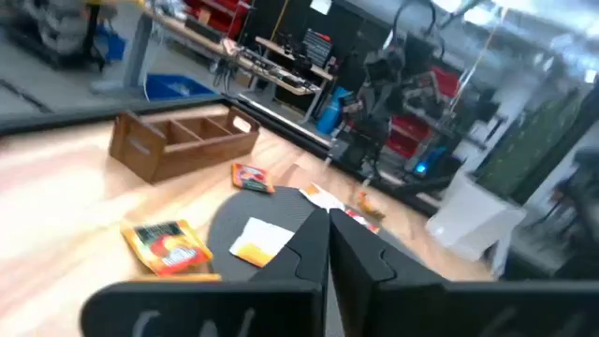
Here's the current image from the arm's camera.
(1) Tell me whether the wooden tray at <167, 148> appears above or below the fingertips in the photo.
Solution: Above.
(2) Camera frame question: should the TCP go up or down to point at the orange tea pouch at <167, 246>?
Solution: Down.
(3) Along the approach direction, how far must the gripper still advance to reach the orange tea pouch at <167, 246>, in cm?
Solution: 15.2 cm.
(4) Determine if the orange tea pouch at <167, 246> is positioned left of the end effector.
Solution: Yes.
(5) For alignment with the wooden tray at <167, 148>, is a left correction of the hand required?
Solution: Yes.
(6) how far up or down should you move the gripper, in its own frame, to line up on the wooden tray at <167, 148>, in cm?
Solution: Down: 4.3 cm.
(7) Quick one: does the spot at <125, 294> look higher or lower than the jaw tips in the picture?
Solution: Lower.
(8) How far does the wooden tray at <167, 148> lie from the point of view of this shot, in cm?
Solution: 36.6 cm.
